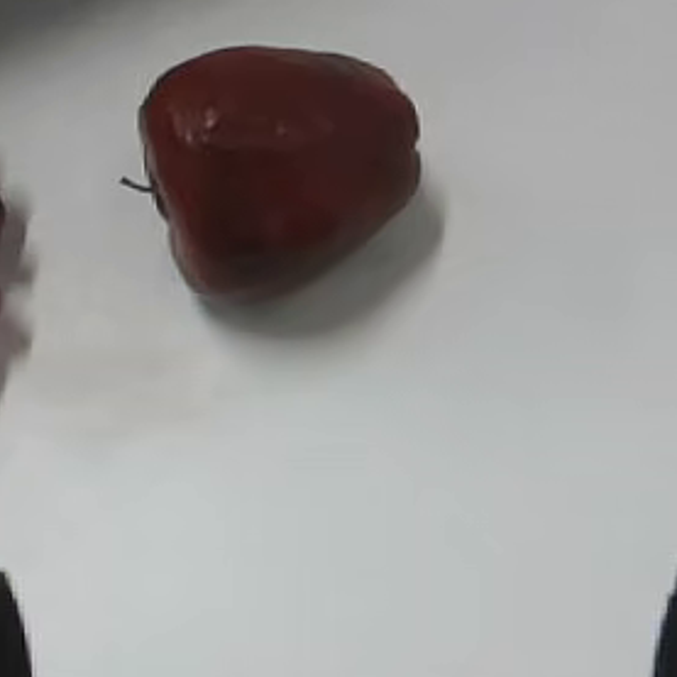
Set the gripper width for the dark red apple: how wide is it? Reply in plain English. Answer: 7.8 centimeters
What's the distance from my viewpoint to the dark red apple? Reply in plain English. Answer: Around 32.3 centimeters.
